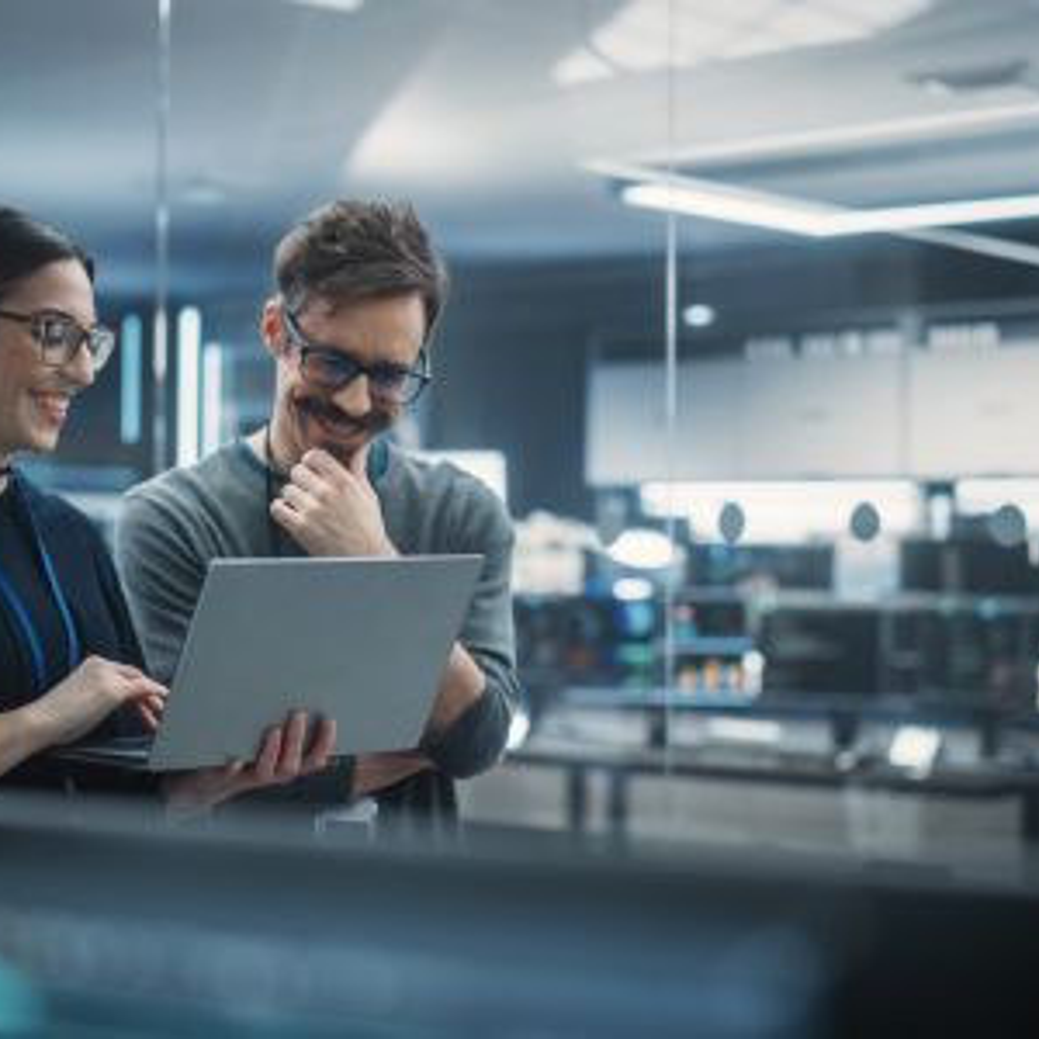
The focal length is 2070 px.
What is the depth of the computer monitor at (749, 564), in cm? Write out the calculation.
Opposite edges: (684, 565), (832, 567)
True span ≈ 29.9 cm
Apparent span = √((832 − 684)² + (567 − 565)²) = 148 px
Depth = focal length × true span ÷ apparent span = 2070 × 29.9 ÷ 148 = 418.2 cm
